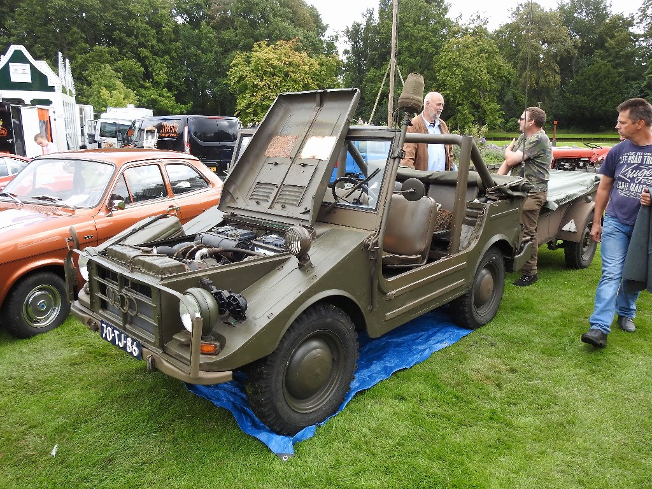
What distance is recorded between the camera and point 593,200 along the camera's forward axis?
7398mm

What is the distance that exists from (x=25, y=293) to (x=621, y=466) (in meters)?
5.23

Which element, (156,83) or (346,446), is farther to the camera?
(156,83)

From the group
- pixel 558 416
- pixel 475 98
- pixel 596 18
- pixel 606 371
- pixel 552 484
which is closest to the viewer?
pixel 552 484

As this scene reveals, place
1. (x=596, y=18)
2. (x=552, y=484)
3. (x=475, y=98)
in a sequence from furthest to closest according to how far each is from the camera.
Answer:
(x=596, y=18)
(x=475, y=98)
(x=552, y=484)

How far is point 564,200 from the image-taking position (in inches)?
260

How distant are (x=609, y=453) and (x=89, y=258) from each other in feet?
12.7

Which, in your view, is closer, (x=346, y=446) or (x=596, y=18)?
(x=346, y=446)

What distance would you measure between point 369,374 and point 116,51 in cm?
4354

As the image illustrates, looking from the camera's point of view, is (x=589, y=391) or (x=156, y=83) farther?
(x=156, y=83)

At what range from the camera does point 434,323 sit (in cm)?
521

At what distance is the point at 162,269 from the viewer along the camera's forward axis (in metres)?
2.97

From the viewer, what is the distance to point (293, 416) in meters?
3.29

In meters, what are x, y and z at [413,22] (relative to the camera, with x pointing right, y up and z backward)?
(7.74, 19.63, -42.16)

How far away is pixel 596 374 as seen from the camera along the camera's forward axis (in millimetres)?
4199

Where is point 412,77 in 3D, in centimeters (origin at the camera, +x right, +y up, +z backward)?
(82, 159, -453)

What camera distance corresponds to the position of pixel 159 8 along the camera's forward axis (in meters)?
43.2

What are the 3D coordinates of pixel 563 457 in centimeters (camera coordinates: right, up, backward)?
(157, -141, -315)

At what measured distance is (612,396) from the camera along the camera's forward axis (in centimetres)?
387

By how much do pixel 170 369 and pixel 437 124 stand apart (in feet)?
16.1

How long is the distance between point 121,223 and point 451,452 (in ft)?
13.8

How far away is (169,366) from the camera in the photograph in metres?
2.83

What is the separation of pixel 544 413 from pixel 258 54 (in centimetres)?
3155
